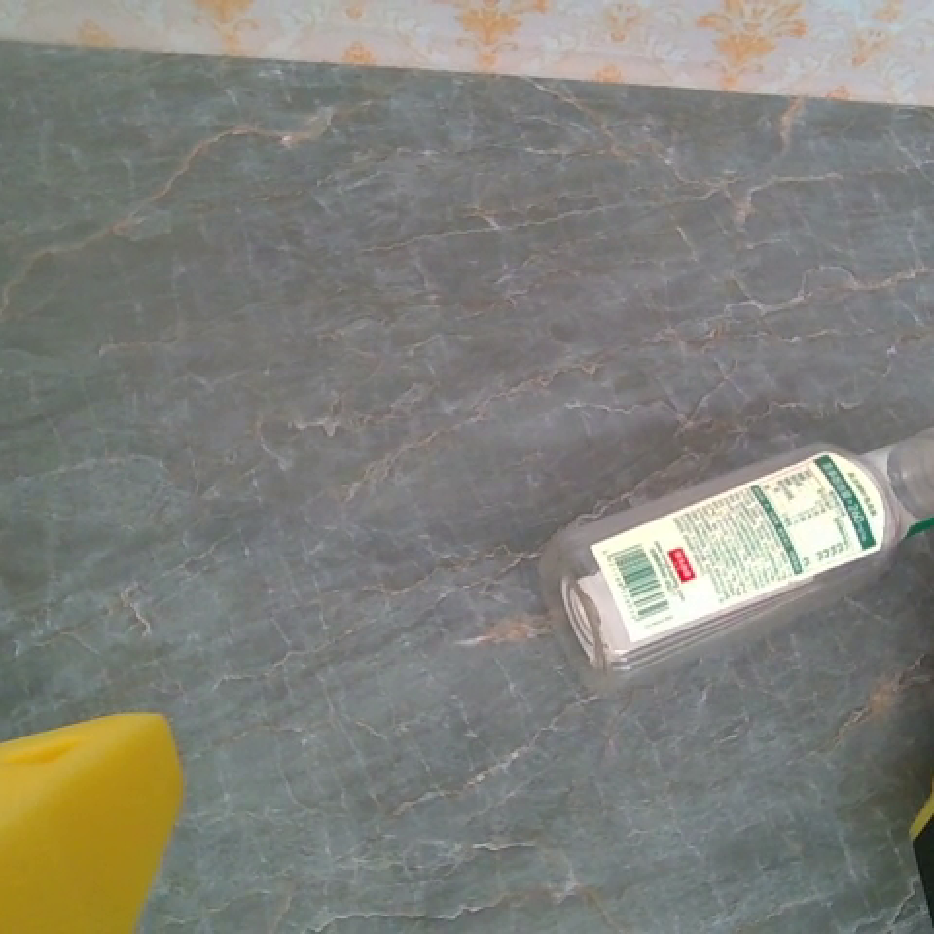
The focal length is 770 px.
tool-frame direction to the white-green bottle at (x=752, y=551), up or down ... down
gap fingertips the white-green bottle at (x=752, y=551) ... 200 millimeters
